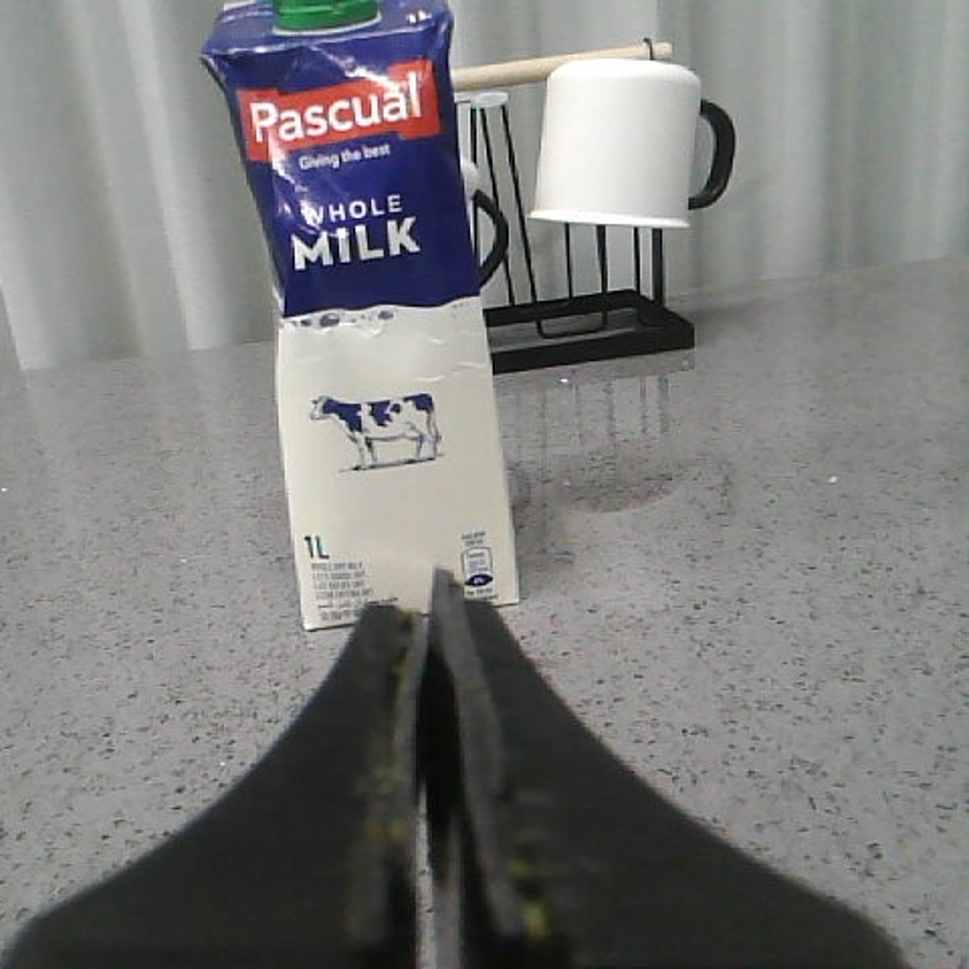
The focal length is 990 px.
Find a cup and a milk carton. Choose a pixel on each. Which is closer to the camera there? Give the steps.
Cup: at (616, 146), depth ≈ 54.6 cm
Milk carton: at (338, 91), depth ≈ 27.7 cm
Depths: 27.7 < 54.6
Closer: milk carton
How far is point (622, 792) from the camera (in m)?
0.072
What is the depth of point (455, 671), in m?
0.094
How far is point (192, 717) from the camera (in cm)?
29.8
